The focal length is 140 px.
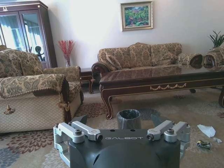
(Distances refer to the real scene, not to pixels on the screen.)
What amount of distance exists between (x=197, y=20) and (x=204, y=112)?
9.313 ft

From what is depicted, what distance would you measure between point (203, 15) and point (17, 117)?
4.42m

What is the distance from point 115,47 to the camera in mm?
3586

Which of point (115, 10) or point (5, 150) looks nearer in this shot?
point (5, 150)

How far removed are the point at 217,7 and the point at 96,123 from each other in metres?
4.09

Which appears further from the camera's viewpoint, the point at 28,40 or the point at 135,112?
the point at 28,40

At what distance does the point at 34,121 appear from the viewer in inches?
59.98

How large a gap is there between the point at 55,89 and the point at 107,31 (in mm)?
2627

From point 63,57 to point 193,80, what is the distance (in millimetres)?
3041

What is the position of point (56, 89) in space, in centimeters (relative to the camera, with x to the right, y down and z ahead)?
(-54.0, 3.0, 132.5)

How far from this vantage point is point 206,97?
7.204ft

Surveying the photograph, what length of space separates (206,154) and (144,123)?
2.159 ft

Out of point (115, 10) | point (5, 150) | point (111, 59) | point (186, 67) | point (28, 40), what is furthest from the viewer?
point (115, 10)

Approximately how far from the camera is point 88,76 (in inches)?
114.70

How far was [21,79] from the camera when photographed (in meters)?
1.34

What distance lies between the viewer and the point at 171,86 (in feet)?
5.59

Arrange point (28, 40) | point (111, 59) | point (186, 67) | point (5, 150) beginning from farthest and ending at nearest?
point (28, 40) → point (111, 59) → point (186, 67) → point (5, 150)

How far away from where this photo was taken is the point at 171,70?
201.6cm

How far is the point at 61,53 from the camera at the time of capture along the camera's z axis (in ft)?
11.73

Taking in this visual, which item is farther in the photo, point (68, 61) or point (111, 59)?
point (68, 61)

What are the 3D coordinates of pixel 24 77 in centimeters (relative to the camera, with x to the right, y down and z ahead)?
(-89.1, -8.9, 138.2)

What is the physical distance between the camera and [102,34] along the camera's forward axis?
350.9 centimetres

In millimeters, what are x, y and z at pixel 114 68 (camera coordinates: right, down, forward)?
(35, -361, 2909)
